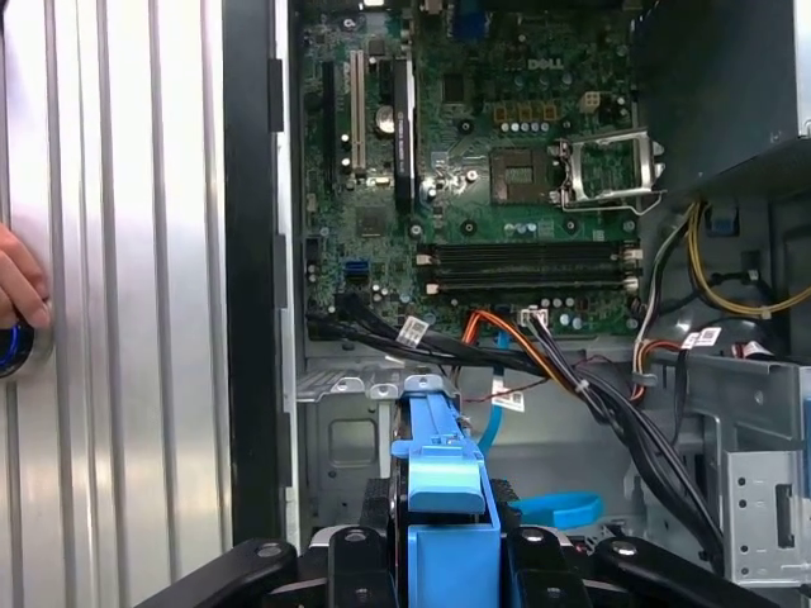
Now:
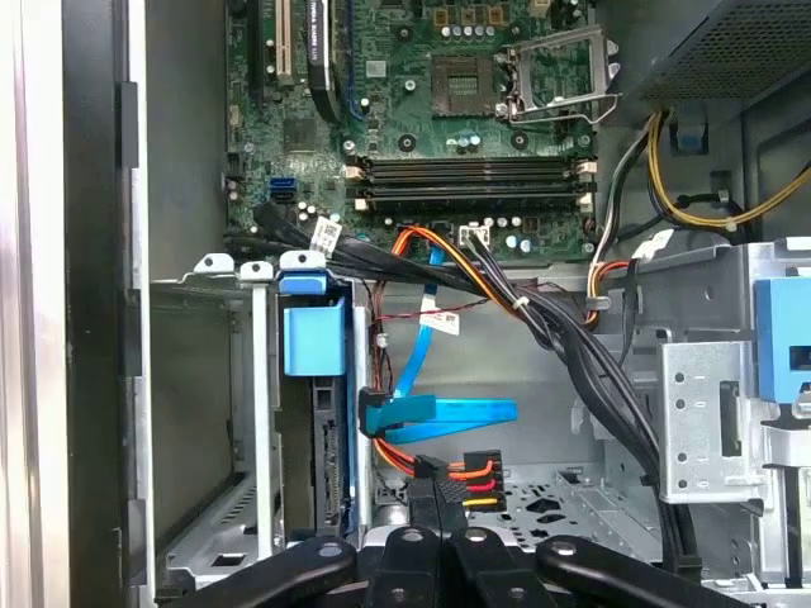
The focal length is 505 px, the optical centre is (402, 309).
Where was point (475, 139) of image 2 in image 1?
[531, 226]
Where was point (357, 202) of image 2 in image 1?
[429, 287]
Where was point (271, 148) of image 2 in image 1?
[345, 232]
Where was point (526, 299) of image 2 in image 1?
[586, 382]
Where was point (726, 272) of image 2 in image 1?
[777, 386]
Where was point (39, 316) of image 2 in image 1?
[126, 382]
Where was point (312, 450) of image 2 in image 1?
hidden
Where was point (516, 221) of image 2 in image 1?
[569, 301]
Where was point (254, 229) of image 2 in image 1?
[331, 310]
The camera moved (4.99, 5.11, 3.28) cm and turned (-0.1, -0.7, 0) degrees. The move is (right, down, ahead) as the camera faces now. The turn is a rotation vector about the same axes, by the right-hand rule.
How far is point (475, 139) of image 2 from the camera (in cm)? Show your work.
In image 1: (531, 226)
Lens distortion: small
Corrected for the turn = (531, 226) rotated by (0.1, 0.7, 0) degrees = (538, 225)
Disparity in y = 225 - 139 = 86 px
Pixels from centre = 225 - 309 = -84 px
Depth = (focal length * move down - pixels from centre * move ahead) / disparity = (505 * 5.11 - (-84) * 3.28) / 86 = (2580.55 - (-275.52)) / 86 = 2856.07 / 86 = 33.2 cm
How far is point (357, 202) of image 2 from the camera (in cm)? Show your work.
In image 1: (429, 287)
Lens distortion: small
Corrected for the turn = (429, 287) rotated by (0.1, 0.7, 0) degrees = (435, 286)
Disparity in y = 286 - 202 = 84 px
Pixels from centre = 286 - 309 = -23 px
Depth = (focal length * move down - pixels from centre * move ahead) / disparity = (505 * 5.11 - (-23) * 3.28) / 84 = (2580.55 - (-75.44)) / 84 = 2655.99 / 84 = 31.6 cm
